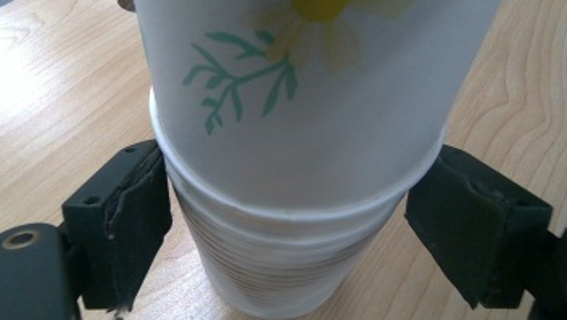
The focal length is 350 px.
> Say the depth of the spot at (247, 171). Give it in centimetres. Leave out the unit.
6
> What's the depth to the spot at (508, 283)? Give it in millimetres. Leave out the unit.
78
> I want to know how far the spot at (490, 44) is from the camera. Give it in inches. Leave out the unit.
11
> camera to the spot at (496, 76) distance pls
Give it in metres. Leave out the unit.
0.26
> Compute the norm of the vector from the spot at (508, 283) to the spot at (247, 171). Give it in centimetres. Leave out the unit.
6
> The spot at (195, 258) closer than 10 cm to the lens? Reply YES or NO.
NO
